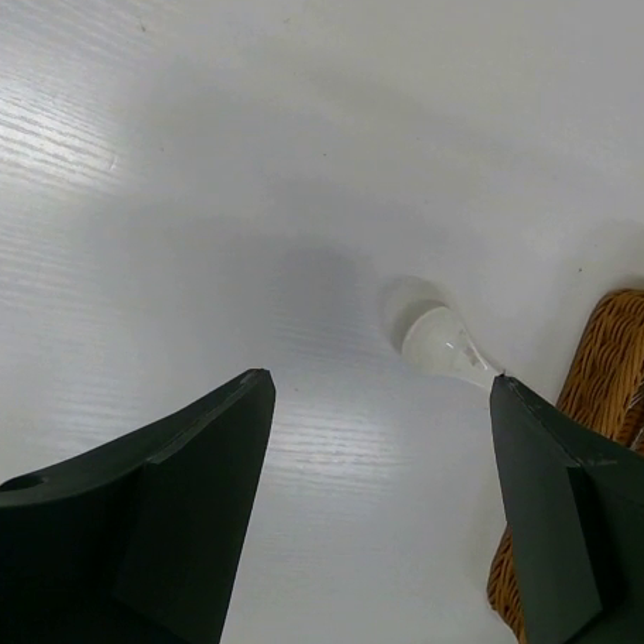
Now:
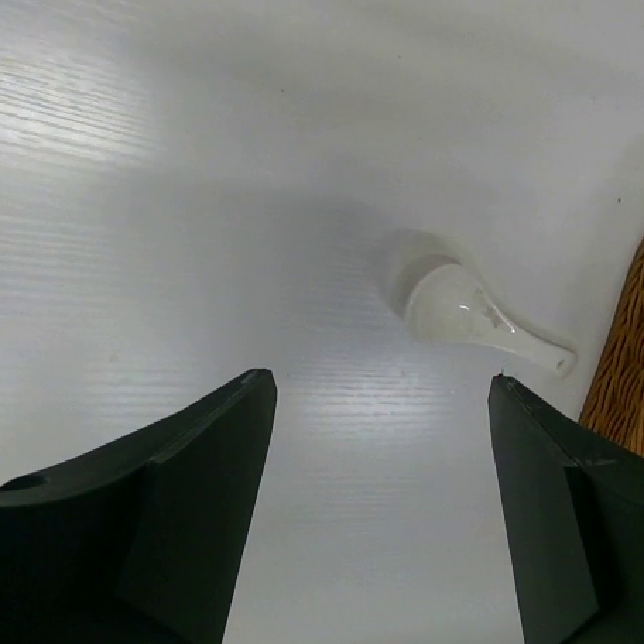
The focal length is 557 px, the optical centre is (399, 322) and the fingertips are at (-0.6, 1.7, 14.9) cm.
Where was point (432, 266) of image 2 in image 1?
[427, 308]
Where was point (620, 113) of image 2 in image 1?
[585, 201]
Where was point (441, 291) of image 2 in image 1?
[433, 330]
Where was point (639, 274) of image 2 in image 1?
[592, 332]
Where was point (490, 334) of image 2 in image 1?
[467, 370]
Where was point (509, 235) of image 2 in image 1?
[489, 289]
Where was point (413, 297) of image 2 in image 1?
[410, 333]
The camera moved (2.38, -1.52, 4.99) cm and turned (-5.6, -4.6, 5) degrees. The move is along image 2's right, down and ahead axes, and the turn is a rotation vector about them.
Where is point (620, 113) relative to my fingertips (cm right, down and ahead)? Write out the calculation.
Match in image 1: (585, 201)
Lens distortion: small
With the camera's turn undone = (585, 201) rotated by (5.6, 4.6, -5) degrees = (628, 119)
Shift in x = 628 - 620 = 8 px, too small to triangulate
Depth ≈ 29.4 cm
Right of the camera ≈ 11.8 cm
Down from the camera ≈ -11.2 cm
Offset = (right, down, depth) - fingertips = (11.8, -11.2, 29.4) - (-0.6, 1.7, 14.9) = (12.4, -12.9, 14.5) cm
Between the fingers? no
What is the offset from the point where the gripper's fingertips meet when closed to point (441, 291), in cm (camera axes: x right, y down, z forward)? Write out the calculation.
Match in image 1: (433, 330)
Lens distortion: small
With the camera's turn undone = (433, 330) rotated by (5.6, 4.6, -5) degrees = (477, 270)
Shift in x = 477 - 441 = 36 px
Pixels from centre = 477 - 399 = 78 px
Depth = (focal length × move right - pixels from centre × move ahead) / shift = (557 × 2.38 - 78 × 4.99) / 36 = (1325.66 - 389.22) / 36 = 936.44 / 36 = 26.0 cm
Right of the camera = (x - centre x) × depth / focal length = (441 - 399) × 26.0 / 557 = 2.0 cm
Down from the camera = (y - centre y) × depth / focal length = (291 - 322) × 26.0 / 557 = -1.4 cm
Offset = (right, down, depth) - fingertips = (2.0, -1.4, 26.0) - (-0.6, 1.7, 14.9) = (2.6, -3.1, 11.1) cm
Between the fingers? no
